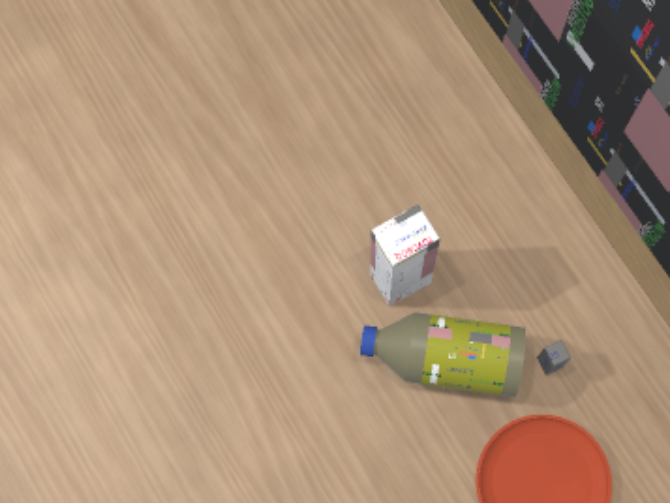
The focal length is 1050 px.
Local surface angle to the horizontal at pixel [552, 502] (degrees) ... 0
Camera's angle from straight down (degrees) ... 18
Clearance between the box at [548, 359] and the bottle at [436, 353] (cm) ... 2.1
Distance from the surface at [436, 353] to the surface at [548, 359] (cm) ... 11.5
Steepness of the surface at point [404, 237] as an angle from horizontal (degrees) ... 0
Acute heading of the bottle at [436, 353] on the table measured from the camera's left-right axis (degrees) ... 9
